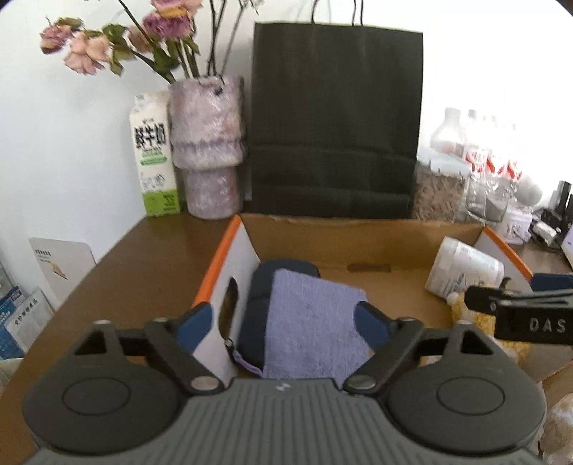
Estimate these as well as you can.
Query: In terms of distance from the camera, by what margin does pixel x=111, y=169 exceed the cardboard box at x=358, y=233? Report lengths in centimetres.
Result: About 23.4 cm
Query: How much distance separates the camera from the lilac cloth at x=315, y=322? Report lengths in centimetres.
Result: About 21.7 cm
Query: Which of pixel x=201, y=122 and pixel x=222, y=262 is at the front, depth-wise?
Result: Pixel x=222, y=262
Query: How much farther from the viewer is pixel x=389, y=255 than pixel x=231, y=365? Report lengths in centimetres.
Result: About 12.5 cm
